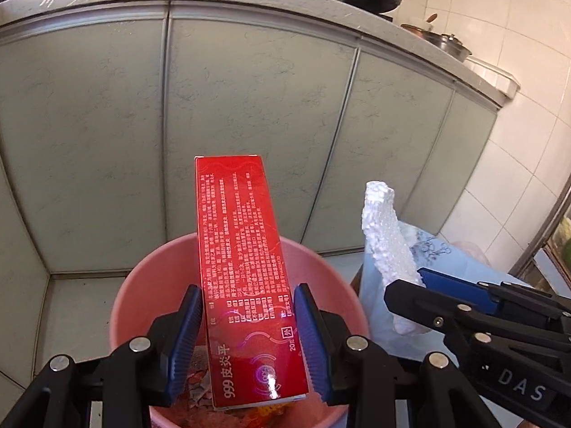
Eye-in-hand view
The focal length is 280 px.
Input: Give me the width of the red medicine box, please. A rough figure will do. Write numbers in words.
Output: four centimetres
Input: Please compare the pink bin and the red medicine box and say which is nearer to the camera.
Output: the red medicine box
